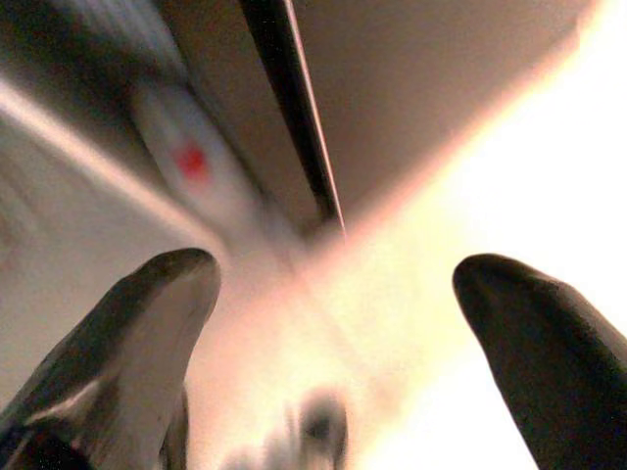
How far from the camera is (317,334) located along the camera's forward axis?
0.682 metres

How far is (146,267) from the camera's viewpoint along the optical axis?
0.083 m

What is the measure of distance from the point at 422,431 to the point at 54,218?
2.728 ft

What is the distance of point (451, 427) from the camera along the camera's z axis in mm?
587

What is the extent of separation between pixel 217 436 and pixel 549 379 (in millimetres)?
694

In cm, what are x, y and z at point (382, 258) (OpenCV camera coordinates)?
(12.3, 4.9, 70.8)

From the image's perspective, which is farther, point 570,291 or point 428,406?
point 428,406

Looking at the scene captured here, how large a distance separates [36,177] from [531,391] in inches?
39.88

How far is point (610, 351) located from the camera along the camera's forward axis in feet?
0.202

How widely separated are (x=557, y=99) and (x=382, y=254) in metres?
0.476

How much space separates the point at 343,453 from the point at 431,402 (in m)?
0.157

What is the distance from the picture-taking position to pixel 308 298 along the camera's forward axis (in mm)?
711

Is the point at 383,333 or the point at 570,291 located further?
the point at 383,333

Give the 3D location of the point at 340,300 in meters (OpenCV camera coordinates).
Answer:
(0.047, 0.122, 0.699)

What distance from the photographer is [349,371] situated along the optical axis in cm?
64.9

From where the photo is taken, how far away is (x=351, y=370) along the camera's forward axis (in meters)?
0.648

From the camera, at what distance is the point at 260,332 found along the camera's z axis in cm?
70.4

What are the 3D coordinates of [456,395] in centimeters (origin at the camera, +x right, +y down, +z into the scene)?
(21.6, 25.0, 60.0)

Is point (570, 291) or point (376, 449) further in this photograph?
point (376, 449)

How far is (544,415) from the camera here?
0.239 feet
